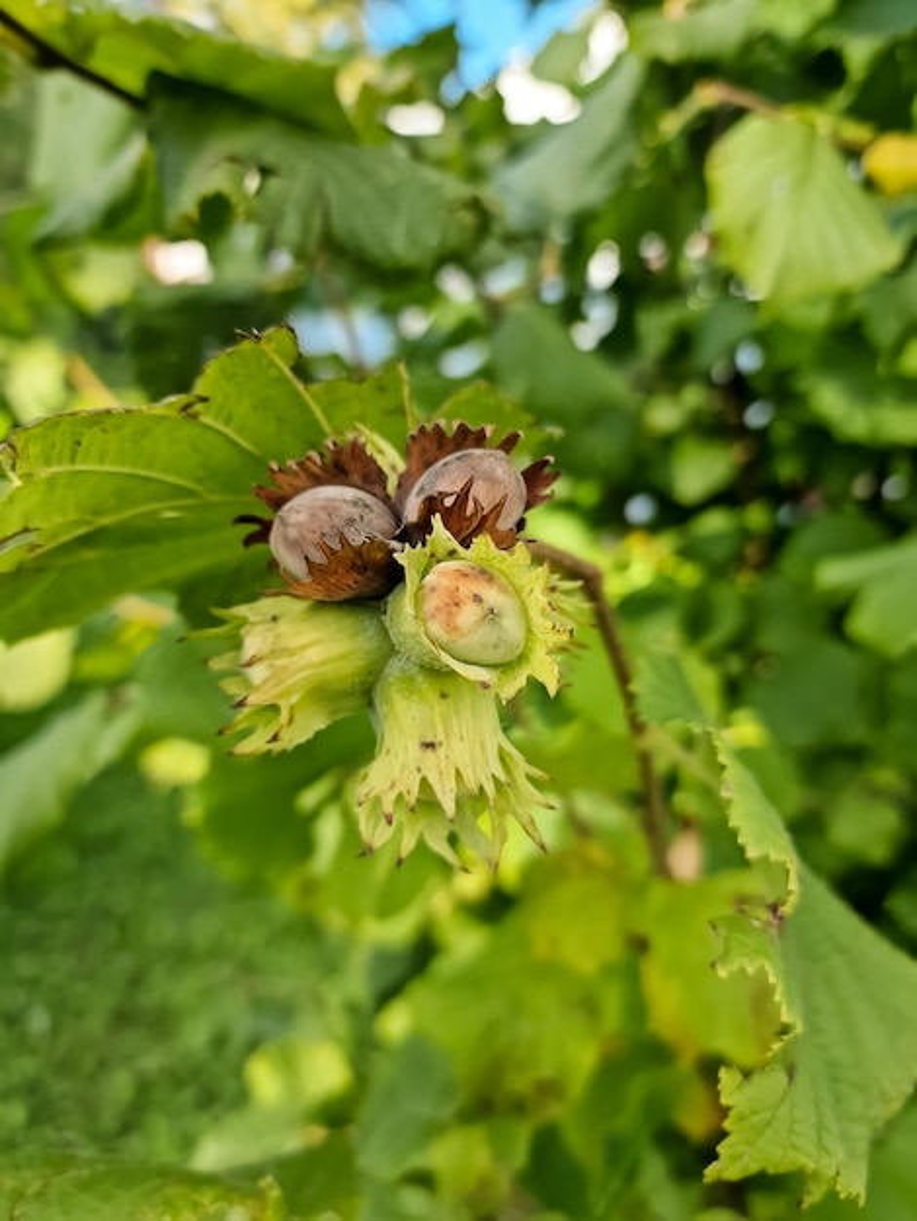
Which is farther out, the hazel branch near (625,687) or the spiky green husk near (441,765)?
hazel branch

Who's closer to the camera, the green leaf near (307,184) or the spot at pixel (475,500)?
spot at pixel (475,500)

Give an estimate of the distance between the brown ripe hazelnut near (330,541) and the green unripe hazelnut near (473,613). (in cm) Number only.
2.8

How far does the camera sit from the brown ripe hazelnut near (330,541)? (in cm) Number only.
27.1

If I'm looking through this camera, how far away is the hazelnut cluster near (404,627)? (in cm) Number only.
26.7

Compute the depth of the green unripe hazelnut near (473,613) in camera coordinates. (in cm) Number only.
25.5

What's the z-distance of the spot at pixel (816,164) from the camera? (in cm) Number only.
46.1

